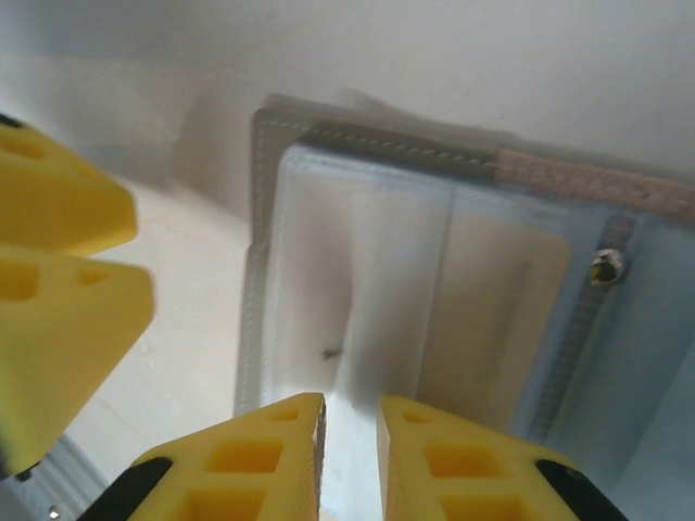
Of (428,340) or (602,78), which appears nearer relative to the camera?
(602,78)

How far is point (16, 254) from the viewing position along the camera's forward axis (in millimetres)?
78

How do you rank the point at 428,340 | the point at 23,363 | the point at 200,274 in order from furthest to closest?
the point at 200,274
the point at 428,340
the point at 23,363

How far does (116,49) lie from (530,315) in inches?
5.33

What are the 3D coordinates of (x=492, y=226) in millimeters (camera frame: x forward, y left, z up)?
(85, -29, 7)

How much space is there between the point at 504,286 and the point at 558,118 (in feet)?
0.107

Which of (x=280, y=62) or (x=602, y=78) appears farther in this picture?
(x=280, y=62)

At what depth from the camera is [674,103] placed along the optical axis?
0.066m

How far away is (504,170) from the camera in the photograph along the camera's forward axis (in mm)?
81

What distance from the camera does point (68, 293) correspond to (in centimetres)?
7.7

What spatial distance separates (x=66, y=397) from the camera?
79 millimetres

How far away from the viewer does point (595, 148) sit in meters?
0.073

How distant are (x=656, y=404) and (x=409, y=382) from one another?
49 mm

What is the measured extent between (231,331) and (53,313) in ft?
0.220

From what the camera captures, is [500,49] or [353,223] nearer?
[500,49]

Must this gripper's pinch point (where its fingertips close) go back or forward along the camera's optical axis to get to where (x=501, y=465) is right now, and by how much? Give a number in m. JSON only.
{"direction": "back", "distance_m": 0.030}

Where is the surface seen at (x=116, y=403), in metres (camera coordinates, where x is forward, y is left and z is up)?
(0.195, 0.105, -0.066)

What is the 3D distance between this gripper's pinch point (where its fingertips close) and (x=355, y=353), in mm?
18

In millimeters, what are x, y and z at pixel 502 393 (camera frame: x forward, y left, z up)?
(92, -34, -29)

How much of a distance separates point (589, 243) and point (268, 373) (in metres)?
0.094

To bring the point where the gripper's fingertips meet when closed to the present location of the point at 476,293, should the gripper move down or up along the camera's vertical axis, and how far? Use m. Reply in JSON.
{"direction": "up", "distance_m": 0.027}

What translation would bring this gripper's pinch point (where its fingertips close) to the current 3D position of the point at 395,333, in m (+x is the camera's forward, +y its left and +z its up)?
(0.008, -0.011, 0.016)

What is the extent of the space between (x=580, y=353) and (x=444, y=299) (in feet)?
0.093

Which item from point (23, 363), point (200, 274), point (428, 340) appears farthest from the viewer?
point (200, 274)

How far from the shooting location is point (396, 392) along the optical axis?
10.6cm

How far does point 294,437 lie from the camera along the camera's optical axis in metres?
0.070

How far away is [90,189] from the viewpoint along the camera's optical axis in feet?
0.360
